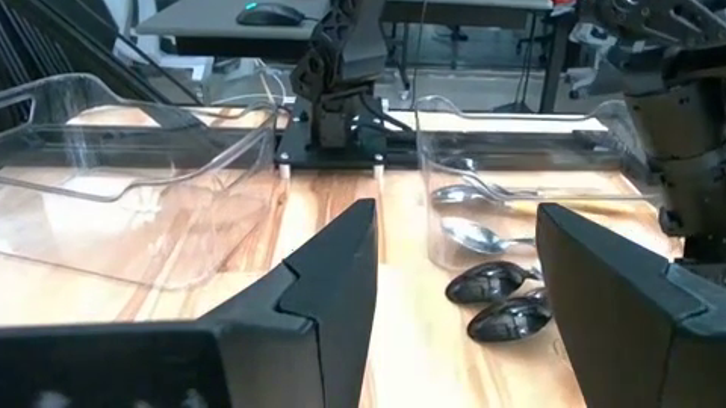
If the photo were a map with north at the top, would the dark spoon at column 516, row 316 be south of the silver spoon at column 469, row 233?
Yes.
When handing tools across in bottom-to-top image order, which of the silver spoon at column 469, row 233 or the dark spoon at column 516, row 316 passes over first?
The dark spoon.
